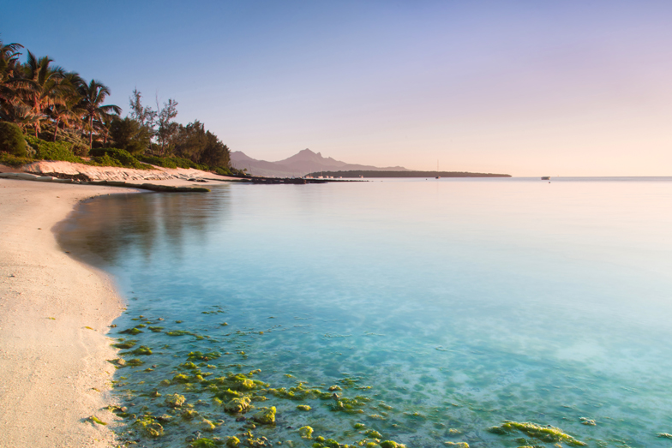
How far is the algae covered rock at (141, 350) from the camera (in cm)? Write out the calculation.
Opposite edges: (128, 352), (152, 352)
Real size ≈ 27.6 cm
Size in pixels = 152 - 128 = 24 px
Focal length ≈ 400 px
Depth = focal length × real size / size in pixels = 400 × 27.6 / 24 = 460.0 cm
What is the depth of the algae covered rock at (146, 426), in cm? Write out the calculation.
Opposite edges: (139, 417), (160, 436)
Real size ≈ 23.0 cm
Size in pixels = √((160 - 139)² + (436 - 417)²) = 28 px
Depth = focal length × real size / size in pixels = 400 × 23.0 / 28 = 328.6 cm
